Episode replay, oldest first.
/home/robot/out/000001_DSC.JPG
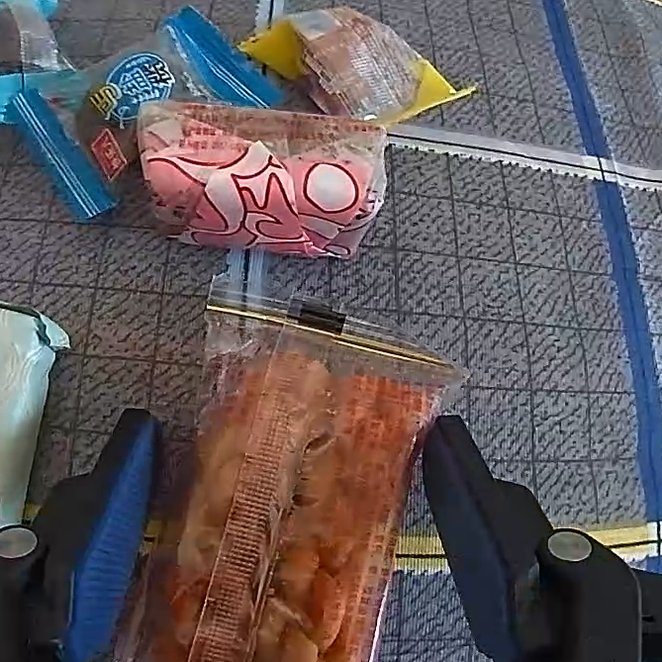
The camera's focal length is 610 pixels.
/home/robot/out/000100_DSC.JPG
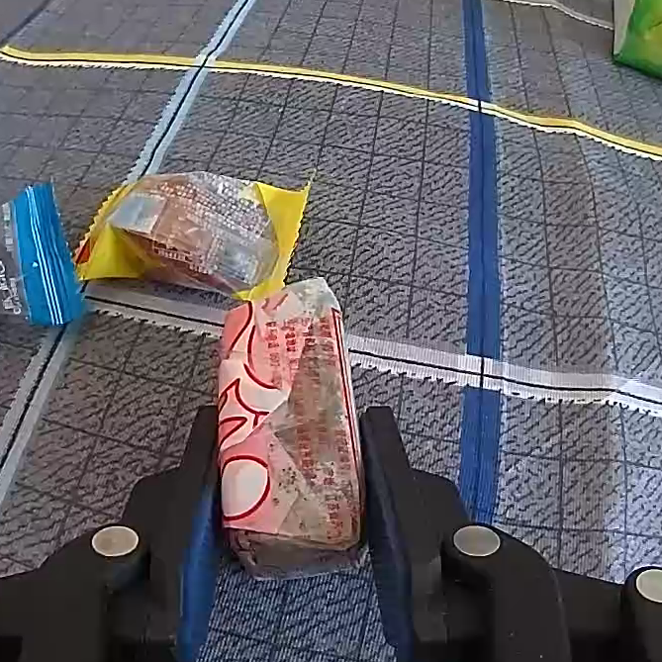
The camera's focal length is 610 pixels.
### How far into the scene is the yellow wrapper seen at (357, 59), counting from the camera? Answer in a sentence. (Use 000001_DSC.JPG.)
The estimated depth of the yellow wrapper seen at (357, 59) from the camera is 148 mm.

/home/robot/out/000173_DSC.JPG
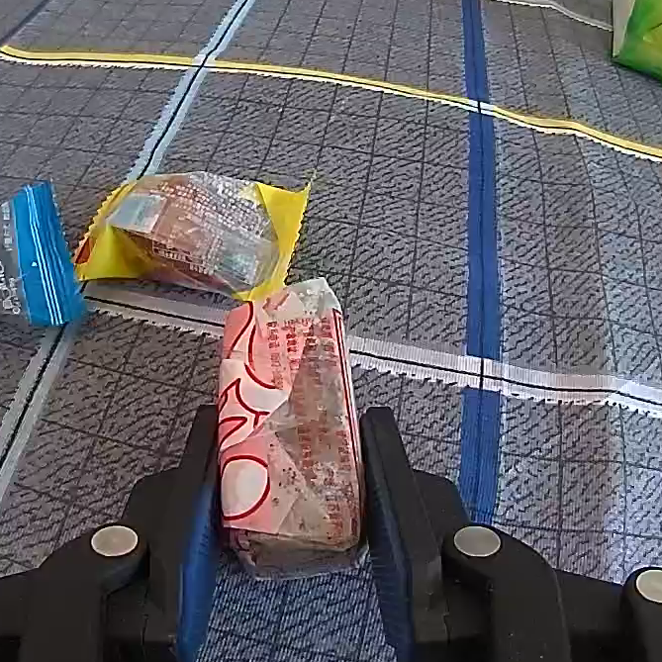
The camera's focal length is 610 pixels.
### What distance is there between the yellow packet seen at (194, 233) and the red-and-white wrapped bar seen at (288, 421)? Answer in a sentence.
The actual distance between the yellow packet seen at (194, 233) and the red-and-white wrapped bar seen at (288, 421) is close to 56 mm.

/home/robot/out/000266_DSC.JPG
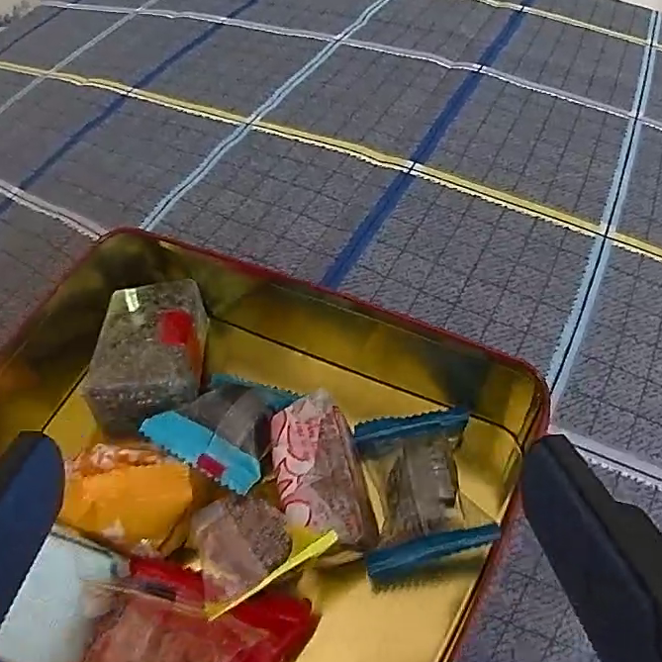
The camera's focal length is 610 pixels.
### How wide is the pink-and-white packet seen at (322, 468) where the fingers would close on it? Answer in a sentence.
Side to side, the width of the pink-and-white packet seen at (322, 468) is about 26 mm.

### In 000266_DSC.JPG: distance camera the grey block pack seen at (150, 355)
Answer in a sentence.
The grey block pack seen at (150, 355) sits 209 mm from the camera.

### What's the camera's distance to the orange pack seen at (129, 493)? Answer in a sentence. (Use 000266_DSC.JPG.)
The camera depth at the orange pack seen at (129, 493) is 178 mm.

